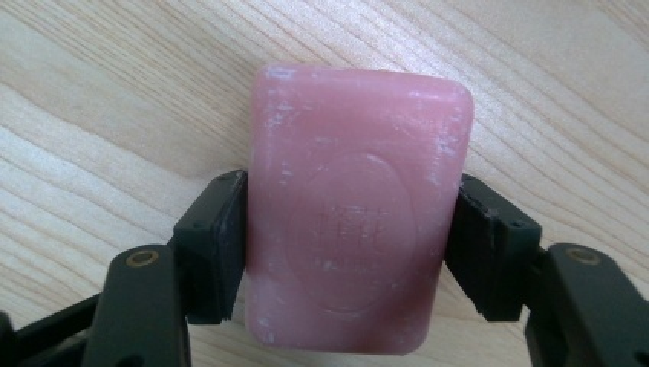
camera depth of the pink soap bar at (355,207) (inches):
2.7
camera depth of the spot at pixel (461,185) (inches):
3.3
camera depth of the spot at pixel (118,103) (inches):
3.9
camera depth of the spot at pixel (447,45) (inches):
3.8
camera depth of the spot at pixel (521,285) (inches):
2.7
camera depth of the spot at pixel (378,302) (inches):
3.0
